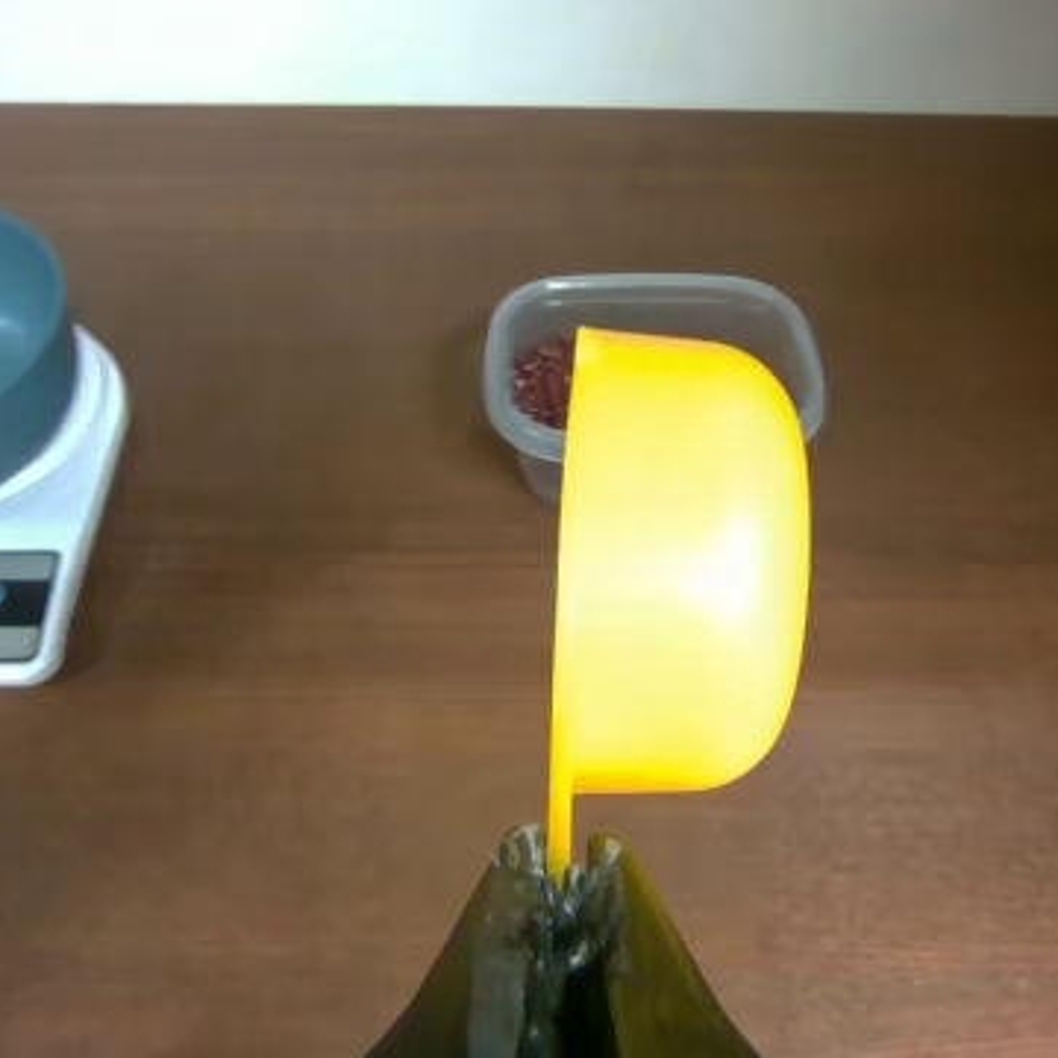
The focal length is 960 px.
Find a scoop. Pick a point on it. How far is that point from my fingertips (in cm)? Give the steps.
Where the fingertips would meet: at (574, 877), depth ~ 9.5 cm
Scoop: at (686, 445), depth ~ 10.8 cm
Forward = object depth - fingertip depth = 10.8 - 9.5 = 1.3 cm
Right of the fingertips ~ 1.3 cm
Down from the fingertips ~ -4.4 cm
Distance = sqrt(forward**2 + right**2 + down**2) = sqrt(1.3**2 + 1.3**2 + (-4.4)**2) = 4.8 cm
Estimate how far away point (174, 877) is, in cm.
38.2
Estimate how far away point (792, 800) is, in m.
0.410
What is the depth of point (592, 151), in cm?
69.5
